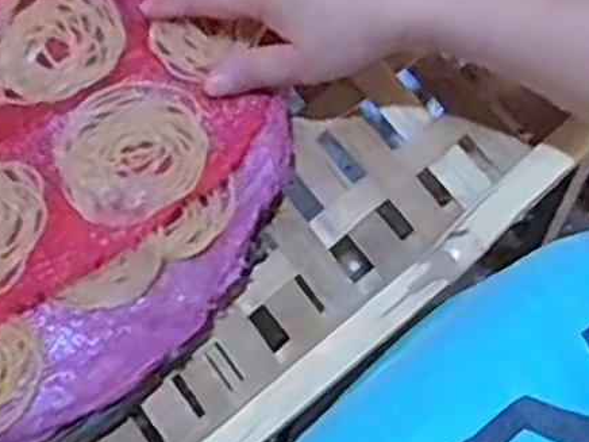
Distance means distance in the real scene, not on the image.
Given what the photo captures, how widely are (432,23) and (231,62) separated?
0.113 meters

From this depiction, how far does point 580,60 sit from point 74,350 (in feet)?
0.912

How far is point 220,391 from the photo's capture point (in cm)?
45.3

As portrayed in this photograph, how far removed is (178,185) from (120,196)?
2.9 cm

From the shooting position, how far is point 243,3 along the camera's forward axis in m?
0.459

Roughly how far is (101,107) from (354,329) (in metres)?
0.174

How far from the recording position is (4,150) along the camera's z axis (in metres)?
0.476

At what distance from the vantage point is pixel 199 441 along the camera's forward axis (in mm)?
445

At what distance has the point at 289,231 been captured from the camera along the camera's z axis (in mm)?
478

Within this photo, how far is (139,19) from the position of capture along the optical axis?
19.57 inches

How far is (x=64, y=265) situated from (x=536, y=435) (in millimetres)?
247

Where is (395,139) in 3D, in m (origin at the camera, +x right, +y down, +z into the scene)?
(0.056, -0.045, 0.490)

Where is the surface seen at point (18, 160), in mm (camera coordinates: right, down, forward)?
(-139, -31, 472)

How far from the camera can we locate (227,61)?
0.482m

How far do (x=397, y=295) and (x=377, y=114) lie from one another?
0.104 m

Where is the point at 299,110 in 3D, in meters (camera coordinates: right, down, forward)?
(0.003, -0.061, 0.499)

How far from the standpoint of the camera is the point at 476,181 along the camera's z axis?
0.478 m

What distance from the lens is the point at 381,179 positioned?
0.484 meters
